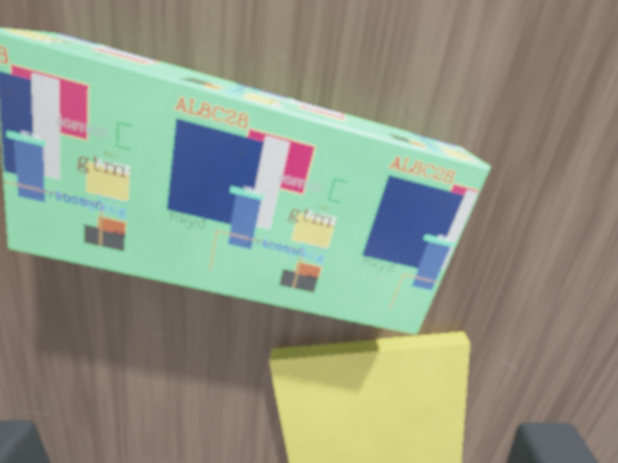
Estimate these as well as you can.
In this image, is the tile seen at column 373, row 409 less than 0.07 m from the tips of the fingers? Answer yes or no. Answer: No.
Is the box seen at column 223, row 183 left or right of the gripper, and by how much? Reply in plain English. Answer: Estimate: 0.019 m left.
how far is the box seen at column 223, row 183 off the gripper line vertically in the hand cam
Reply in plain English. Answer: Around 0.045 m up, I think.
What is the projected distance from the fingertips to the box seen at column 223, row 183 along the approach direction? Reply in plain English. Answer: Roughly 0.050 m.
